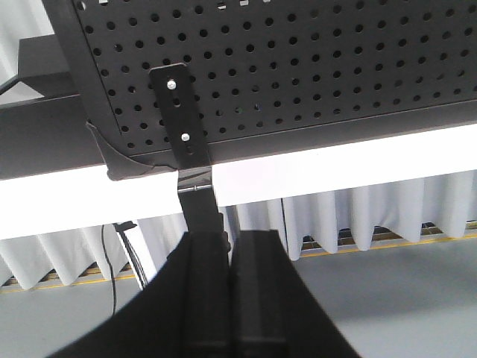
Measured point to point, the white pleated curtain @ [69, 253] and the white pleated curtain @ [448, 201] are 1325 mm apart.
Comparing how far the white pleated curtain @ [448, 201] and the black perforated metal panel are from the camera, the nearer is the black perforated metal panel.
